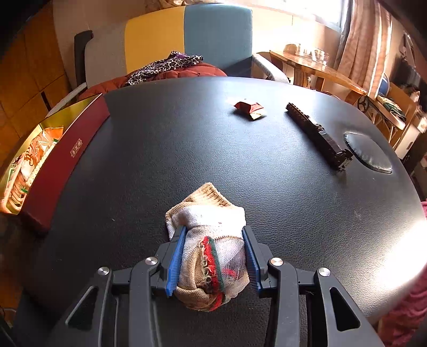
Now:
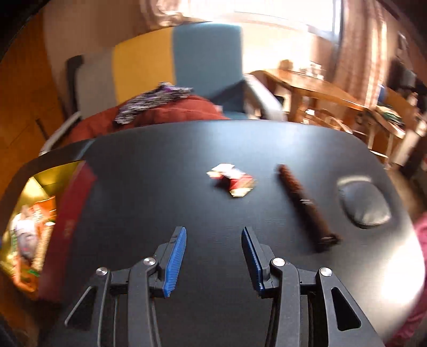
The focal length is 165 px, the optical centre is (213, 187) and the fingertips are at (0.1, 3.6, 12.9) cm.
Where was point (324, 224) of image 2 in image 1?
[335, 143]
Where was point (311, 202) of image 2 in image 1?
[321, 127]
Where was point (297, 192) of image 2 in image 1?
[307, 120]
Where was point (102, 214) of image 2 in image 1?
[110, 146]
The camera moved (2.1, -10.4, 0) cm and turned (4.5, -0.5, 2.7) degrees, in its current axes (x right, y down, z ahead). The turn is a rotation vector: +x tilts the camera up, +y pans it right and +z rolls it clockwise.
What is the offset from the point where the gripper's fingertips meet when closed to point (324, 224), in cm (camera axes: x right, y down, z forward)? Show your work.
Match in image 1: (335, 143)
Lens distortion: too large to triangulate
Estimated depth ≈ 18.1 cm
Right of the camera ≈ 15.0 cm
Down from the camera ≈ 5.0 cm
Offset = (right, down, depth) − fingertips = (15.0, 5.0, 18.1) − (0.1, 3.6, 12.9) = (14.9, 1.4, 5.2) cm
Is that point where the fingertips would close? no
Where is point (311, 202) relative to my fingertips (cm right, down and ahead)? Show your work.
Match in image 1: (321, 127)
Lens distortion: too large to triangulate
Estimated depth ≈ 20.2 cm
Right of the camera ≈ 14.0 cm
Down from the camera ≈ 2.2 cm
Offset = (right, down, depth) − fingertips = (14.0, 2.2, 20.2) − (0.1, 3.6, 12.9) = (13.9, -1.4, 7.3) cm
Is that point where the fingertips would close? no
